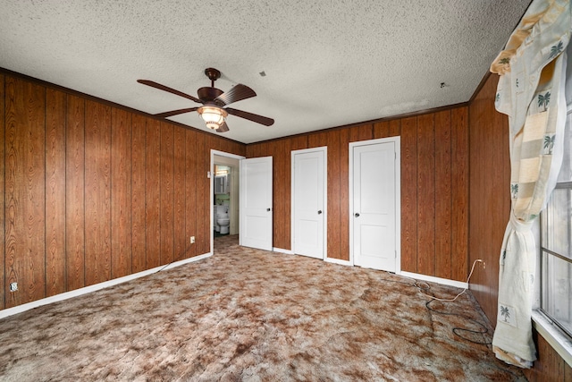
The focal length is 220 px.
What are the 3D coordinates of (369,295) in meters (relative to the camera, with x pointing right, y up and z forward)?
(1.02, -1.28, 2.63)

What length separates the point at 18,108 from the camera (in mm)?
2240

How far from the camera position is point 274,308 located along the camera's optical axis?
7.65ft

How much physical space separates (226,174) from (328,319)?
18.9 ft

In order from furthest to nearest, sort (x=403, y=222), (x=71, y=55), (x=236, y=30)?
(x=403, y=222)
(x=71, y=55)
(x=236, y=30)

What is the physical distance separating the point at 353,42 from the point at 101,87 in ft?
9.19

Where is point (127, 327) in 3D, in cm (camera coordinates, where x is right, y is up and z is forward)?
(-146, -126, 199)

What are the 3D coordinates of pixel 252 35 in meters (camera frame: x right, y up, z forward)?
(-0.26, 1.20, 1.66)

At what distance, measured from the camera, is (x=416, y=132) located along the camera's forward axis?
10.6ft

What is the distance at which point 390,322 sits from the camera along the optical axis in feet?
6.82

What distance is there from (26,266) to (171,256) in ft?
5.29

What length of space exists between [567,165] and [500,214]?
2.43 feet

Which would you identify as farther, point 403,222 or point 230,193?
point 230,193

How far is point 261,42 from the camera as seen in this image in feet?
5.70

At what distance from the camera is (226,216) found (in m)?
6.63

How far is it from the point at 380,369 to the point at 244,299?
1.53m

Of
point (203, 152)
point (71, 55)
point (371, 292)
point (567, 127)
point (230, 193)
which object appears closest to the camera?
point (567, 127)

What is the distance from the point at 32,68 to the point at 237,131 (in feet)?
8.32

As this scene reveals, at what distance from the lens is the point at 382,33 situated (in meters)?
1.65

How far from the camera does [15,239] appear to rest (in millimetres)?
2217

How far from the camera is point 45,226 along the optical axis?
240 centimetres

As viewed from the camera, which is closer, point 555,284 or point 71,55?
point 555,284

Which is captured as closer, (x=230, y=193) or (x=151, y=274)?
(x=151, y=274)
